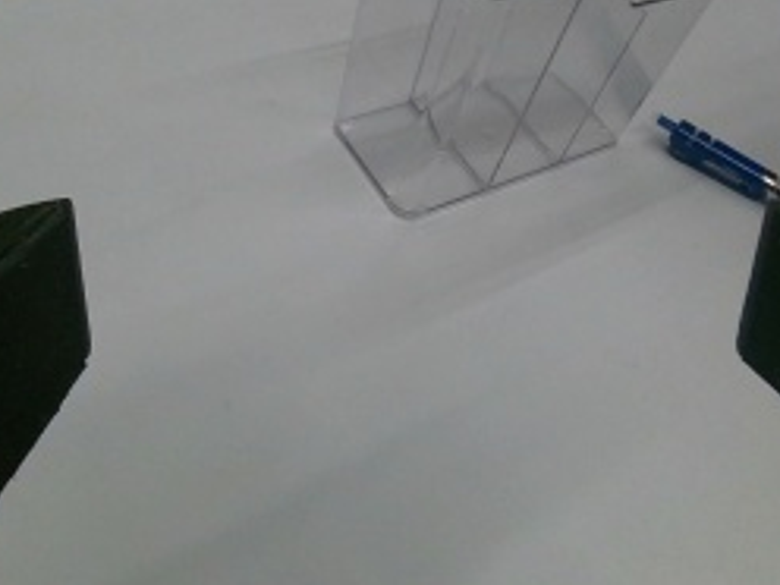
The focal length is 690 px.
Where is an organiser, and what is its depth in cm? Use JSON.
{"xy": [520, 42], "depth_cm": 21.2}
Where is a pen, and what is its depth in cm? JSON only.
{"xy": [721, 161], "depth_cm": 31.3}
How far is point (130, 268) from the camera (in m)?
0.233
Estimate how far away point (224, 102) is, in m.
0.294
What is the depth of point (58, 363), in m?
0.082
